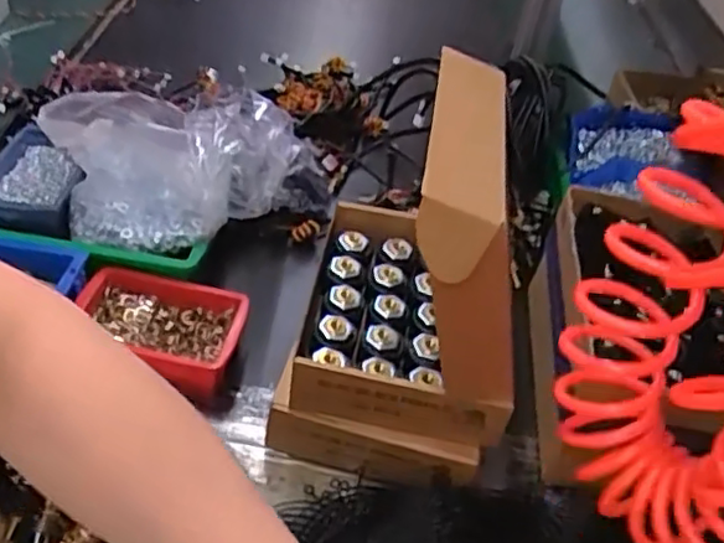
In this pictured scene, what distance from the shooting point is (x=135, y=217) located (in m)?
0.71

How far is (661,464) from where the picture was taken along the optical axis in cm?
49.8

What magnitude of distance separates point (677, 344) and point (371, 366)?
0.23 metres

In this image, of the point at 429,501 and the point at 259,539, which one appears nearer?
the point at 259,539

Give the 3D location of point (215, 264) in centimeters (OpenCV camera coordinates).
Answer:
(-16.8, -0.8, 84.6)

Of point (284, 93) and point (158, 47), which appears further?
point (158, 47)

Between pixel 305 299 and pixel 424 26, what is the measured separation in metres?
0.82

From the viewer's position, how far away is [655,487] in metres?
0.50

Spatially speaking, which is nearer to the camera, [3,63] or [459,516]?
[459,516]

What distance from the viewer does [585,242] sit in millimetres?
772

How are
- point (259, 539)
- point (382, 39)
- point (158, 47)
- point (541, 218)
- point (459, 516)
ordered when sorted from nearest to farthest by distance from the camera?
1. point (259, 539)
2. point (459, 516)
3. point (541, 218)
4. point (158, 47)
5. point (382, 39)

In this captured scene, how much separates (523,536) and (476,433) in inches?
3.18

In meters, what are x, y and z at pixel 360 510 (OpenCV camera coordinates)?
(-0.002, 0.185, 0.578)

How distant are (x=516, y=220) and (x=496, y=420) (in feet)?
1.13

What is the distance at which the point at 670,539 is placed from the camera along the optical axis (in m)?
0.50

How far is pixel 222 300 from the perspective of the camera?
0.69m

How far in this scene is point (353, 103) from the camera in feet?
3.39

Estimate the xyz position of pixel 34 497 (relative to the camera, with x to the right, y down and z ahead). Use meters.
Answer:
(-0.232, 0.160, 0.518)

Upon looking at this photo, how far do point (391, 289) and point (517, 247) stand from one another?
0.742 feet

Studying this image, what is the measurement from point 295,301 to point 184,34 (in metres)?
0.58

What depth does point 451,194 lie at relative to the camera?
69.0 cm

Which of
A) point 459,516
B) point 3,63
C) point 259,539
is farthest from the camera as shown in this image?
point 3,63

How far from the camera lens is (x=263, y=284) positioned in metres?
0.84
